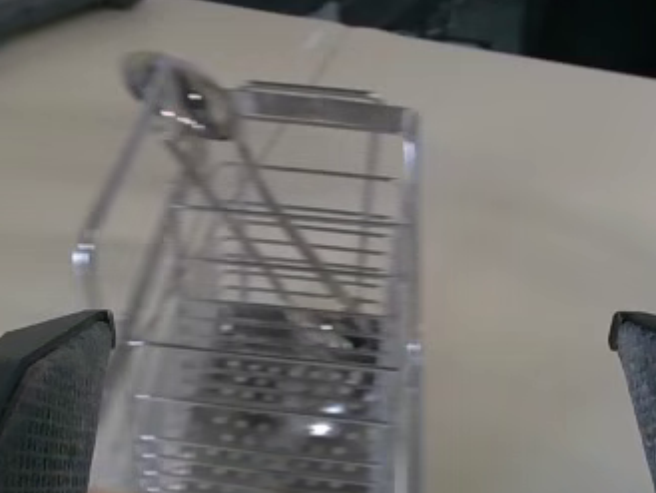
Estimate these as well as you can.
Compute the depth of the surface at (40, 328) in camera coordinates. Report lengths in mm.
About 90 mm.
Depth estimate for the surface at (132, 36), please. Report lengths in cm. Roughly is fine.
About 71 cm.
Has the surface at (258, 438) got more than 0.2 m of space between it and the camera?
Yes.
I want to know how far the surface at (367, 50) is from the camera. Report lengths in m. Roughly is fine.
About 0.73 m.
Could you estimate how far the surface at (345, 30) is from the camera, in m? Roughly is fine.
About 0.76 m.
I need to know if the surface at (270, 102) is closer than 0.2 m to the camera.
No.
